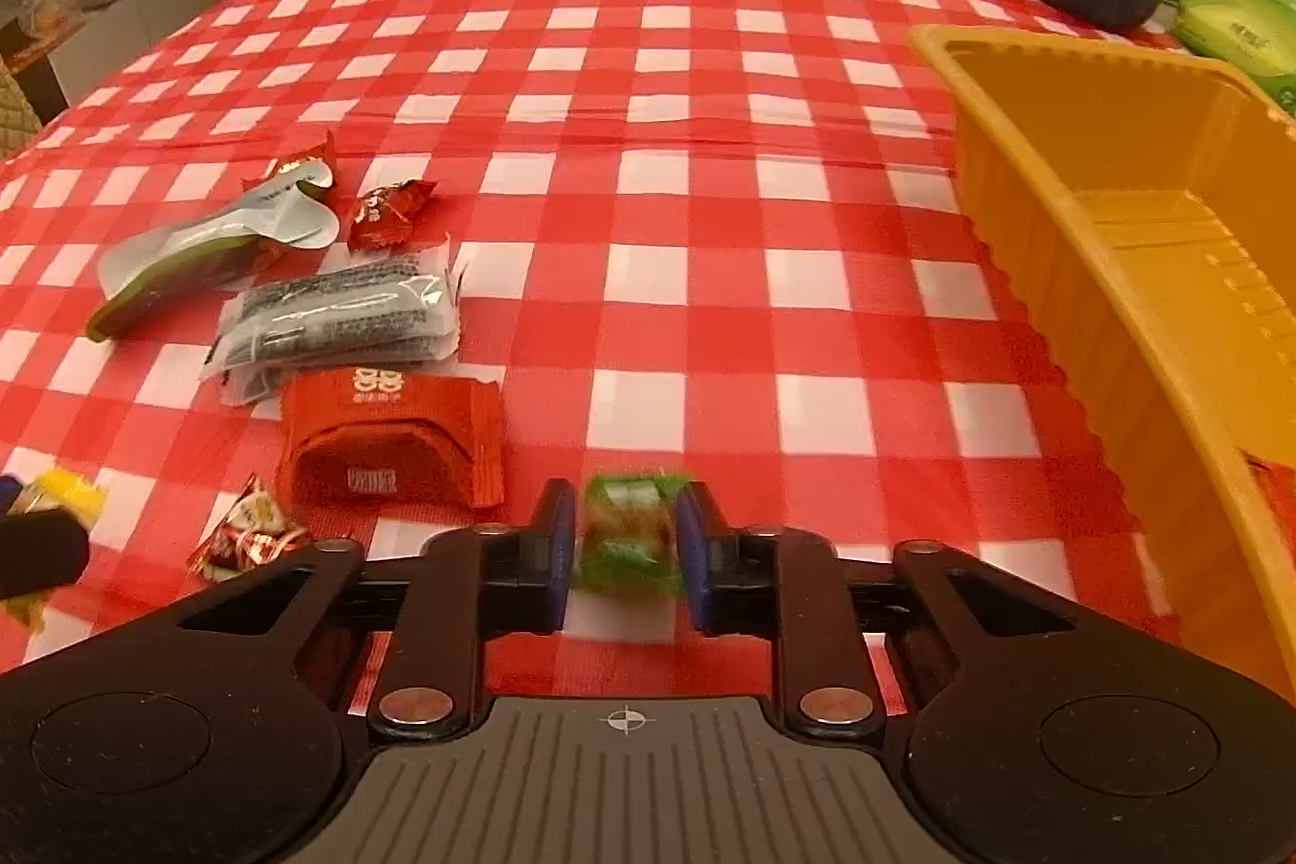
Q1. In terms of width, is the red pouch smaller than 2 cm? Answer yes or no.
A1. no

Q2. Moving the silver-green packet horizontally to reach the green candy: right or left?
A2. right

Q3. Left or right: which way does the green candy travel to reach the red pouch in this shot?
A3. left

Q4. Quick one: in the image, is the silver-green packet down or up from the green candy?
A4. up

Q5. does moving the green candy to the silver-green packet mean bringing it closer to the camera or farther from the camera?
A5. farther

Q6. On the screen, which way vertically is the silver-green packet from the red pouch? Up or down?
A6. up

